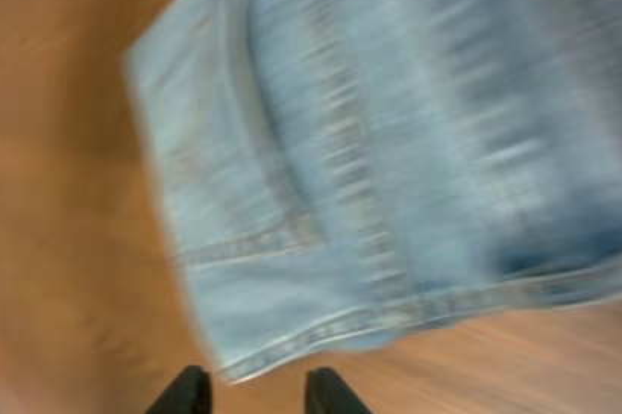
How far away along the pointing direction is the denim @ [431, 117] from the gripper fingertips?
Estimated 9.0 centimeters.
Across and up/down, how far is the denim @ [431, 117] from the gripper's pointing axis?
Move 5.8 centimeters right and 3.2 centimeters up.
